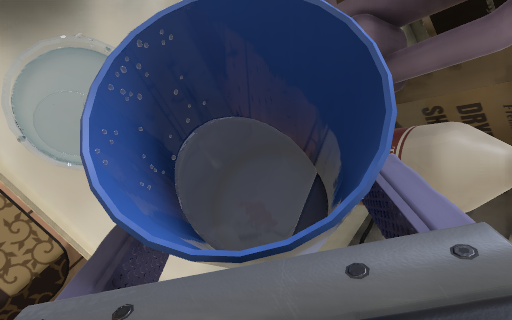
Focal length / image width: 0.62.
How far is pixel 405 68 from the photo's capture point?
348 mm

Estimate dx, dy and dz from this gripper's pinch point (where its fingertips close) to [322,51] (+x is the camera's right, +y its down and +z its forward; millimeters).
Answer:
(23, -52, -57)

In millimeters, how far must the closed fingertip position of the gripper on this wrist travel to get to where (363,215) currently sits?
343

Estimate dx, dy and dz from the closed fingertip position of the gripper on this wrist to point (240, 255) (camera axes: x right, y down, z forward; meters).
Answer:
(-0.007, 0.016, -0.103)

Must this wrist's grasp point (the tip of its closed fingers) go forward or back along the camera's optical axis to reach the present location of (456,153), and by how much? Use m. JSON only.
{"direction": "forward", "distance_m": 0.085}

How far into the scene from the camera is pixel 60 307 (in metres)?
0.077

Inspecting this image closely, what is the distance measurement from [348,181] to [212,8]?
92 mm

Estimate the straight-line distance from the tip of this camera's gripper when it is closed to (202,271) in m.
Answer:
0.195

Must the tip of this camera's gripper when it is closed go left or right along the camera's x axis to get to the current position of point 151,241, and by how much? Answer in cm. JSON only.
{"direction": "left", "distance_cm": 3.1}

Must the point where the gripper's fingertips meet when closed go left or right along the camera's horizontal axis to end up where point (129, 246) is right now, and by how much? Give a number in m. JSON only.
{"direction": "left", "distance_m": 0.050}

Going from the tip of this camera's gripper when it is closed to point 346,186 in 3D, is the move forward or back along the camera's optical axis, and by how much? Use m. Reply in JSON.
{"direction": "back", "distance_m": 0.039}

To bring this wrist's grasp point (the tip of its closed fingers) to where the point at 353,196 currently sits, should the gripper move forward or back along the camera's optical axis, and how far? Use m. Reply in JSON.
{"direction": "back", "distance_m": 0.101}

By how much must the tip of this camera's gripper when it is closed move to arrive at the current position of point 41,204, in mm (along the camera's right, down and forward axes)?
(-179, 28, 81)

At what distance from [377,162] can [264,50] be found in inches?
3.25

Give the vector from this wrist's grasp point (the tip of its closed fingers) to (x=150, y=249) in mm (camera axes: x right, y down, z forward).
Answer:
(-47, 28, -51)

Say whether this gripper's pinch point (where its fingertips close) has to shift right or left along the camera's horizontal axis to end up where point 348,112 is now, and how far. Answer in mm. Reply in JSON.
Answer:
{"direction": "right", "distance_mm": 36}

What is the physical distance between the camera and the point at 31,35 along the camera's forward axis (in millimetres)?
263

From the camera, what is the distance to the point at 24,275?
98.7 centimetres

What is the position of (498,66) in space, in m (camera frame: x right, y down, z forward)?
(0.289, -0.111, 0.386)

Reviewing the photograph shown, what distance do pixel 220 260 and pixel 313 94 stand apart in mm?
100
